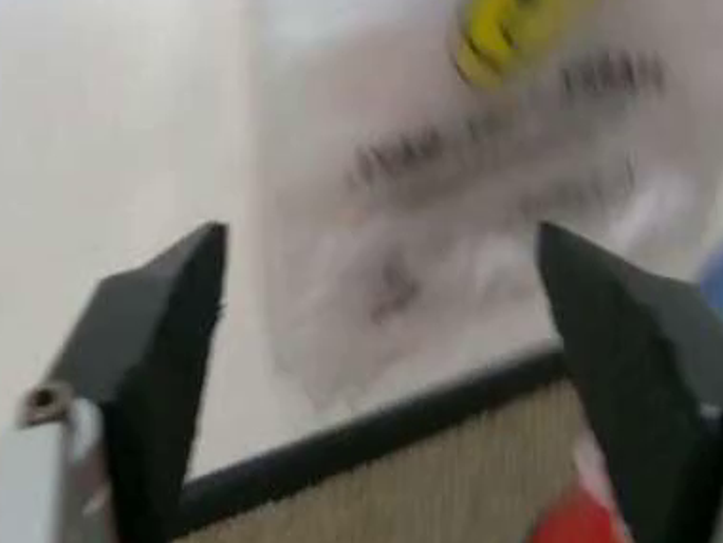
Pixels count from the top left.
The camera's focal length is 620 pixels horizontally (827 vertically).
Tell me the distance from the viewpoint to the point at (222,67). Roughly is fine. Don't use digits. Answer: thirty-four centimetres
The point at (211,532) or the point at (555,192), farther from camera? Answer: the point at (211,532)
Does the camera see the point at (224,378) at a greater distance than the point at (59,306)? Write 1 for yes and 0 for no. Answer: 1
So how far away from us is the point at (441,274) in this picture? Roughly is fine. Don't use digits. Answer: forty centimetres
